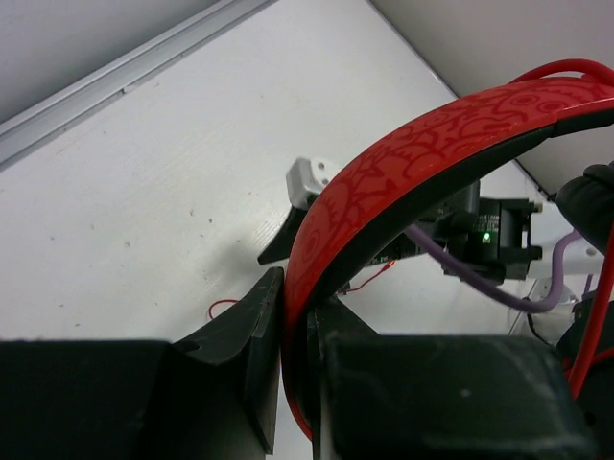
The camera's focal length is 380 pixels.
Let me know the depth of the spot at pixel x=364, y=220.
Answer:
0.083 m.
camera to the spot at pixel x=372, y=101 distance pls
Answer:
0.663 m.
Find the real distance, not the image one, between the spot at pixel x=372, y=101 and the spot at pixel x=480, y=326.
Answer:
0.434 m.
